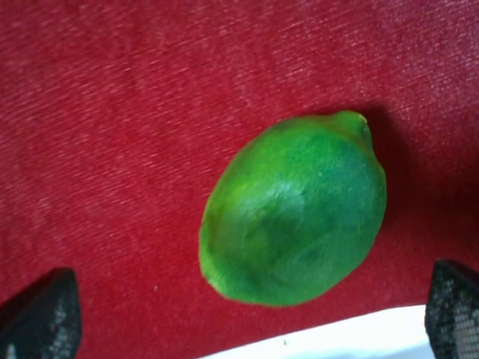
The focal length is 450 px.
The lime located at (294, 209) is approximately 69 mm in width.
